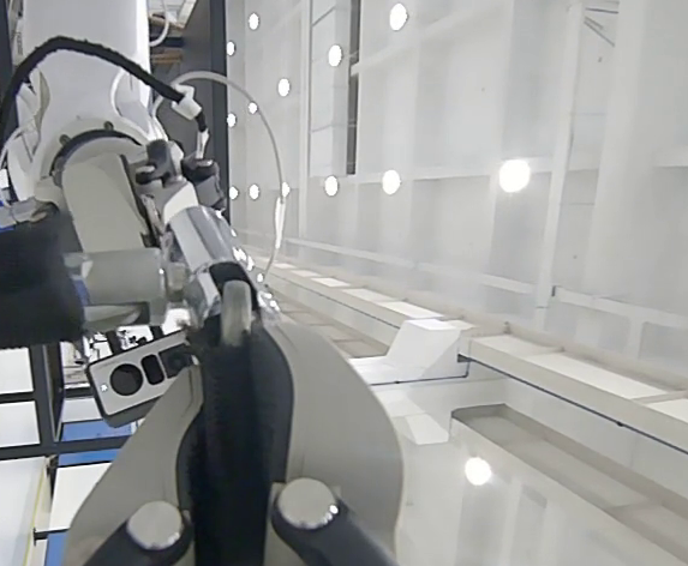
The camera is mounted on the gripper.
[request] Length of the straight line joining point (492,444) and point (681,268) in cm? Tell me briefly.
[reply] About 186 centimetres.
[request] Tell me how far into the scene point (575,124) sits, measured from the camera. Give it in cm. Tell me briefly.
[reply] That's 484 centimetres.
[request] Out of point (354,7) and point (560,517), which one is the farther away? Tell me briefly.
[reply] That would be point (354,7).
